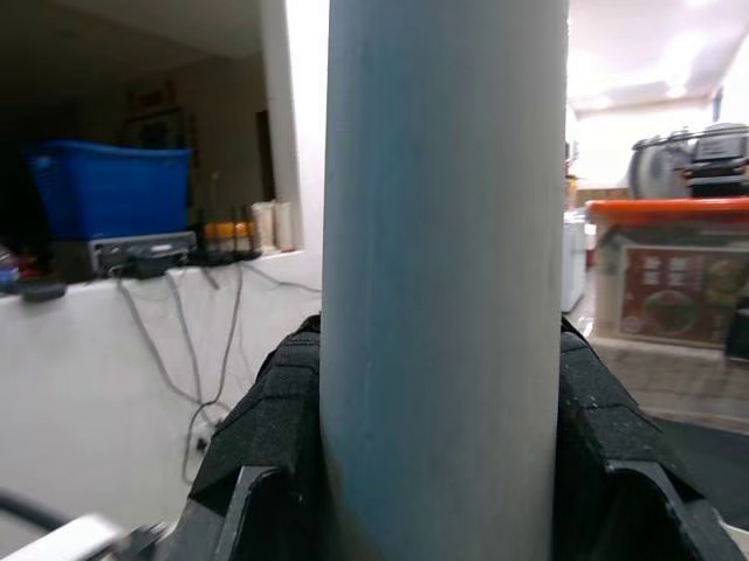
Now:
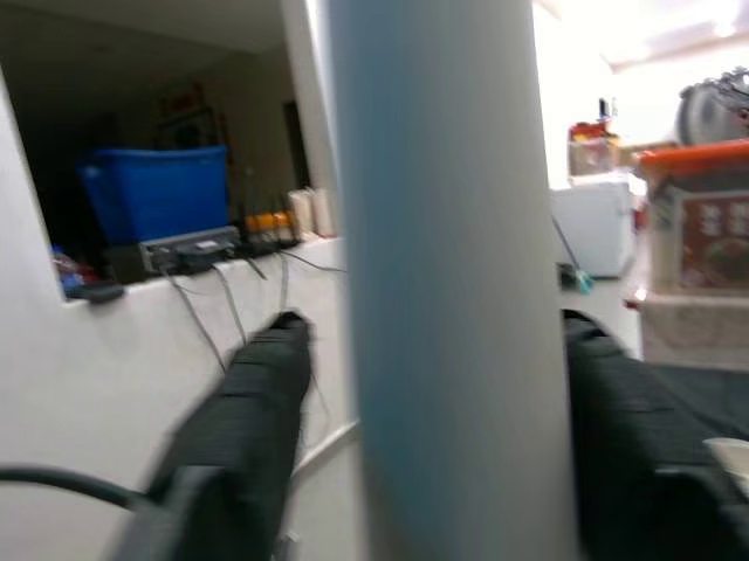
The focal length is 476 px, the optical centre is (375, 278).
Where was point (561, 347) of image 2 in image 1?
on the gripper
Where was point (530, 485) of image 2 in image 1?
moved
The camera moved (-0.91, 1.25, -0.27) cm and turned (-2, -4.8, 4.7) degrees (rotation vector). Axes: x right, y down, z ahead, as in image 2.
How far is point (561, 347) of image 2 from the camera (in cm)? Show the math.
In image 1: it moves with the camera, so can't triangulate
Estimated depth ~ 7.3 cm
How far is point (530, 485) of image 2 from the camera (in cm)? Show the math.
In image 1: it moved, so can't triangulate
Estimated depth ~ 6.8 cm
